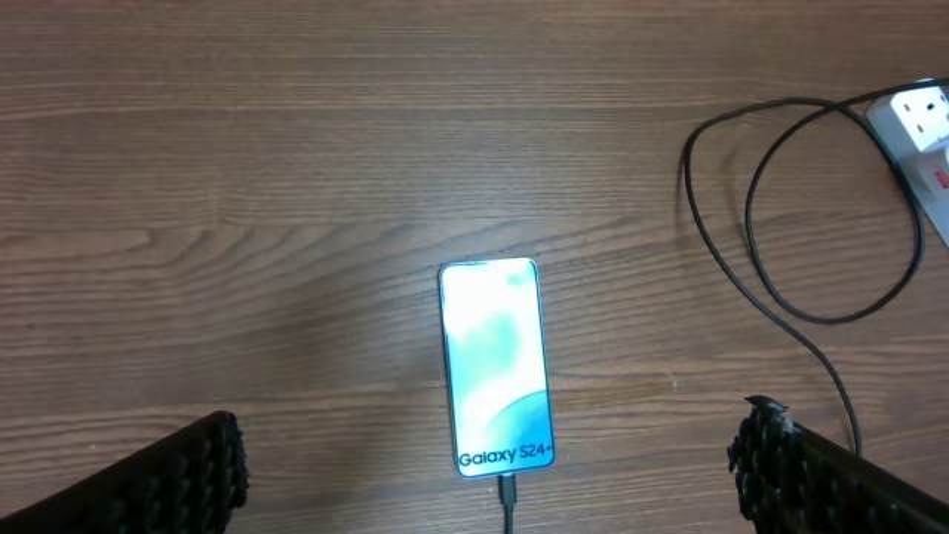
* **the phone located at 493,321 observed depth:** 36.5 centimeters.
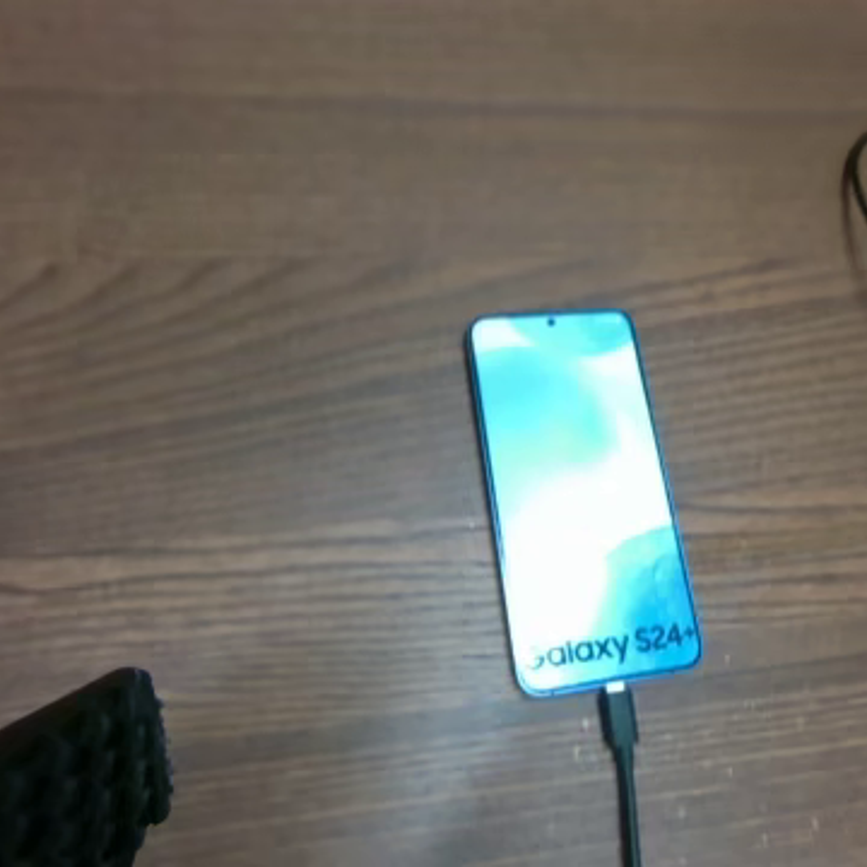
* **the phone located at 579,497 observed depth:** 32.0 centimeters.
